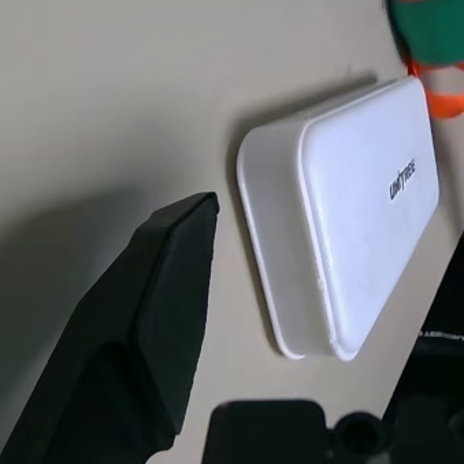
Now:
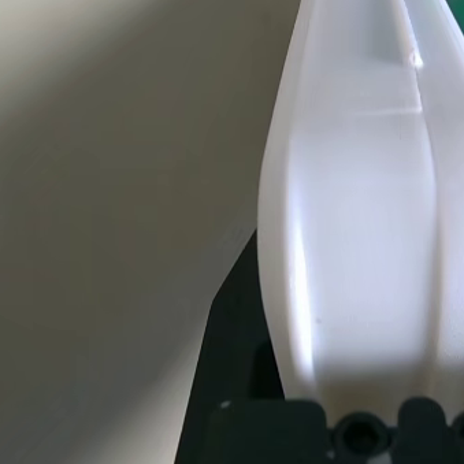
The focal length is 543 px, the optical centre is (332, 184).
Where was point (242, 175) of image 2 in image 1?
hidden
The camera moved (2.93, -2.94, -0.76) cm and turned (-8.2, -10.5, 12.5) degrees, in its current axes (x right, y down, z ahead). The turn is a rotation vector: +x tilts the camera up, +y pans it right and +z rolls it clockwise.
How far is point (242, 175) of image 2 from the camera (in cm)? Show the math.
Match in image 1: hidden, so can't triangulate
Estimated depth: about 17.0 cm
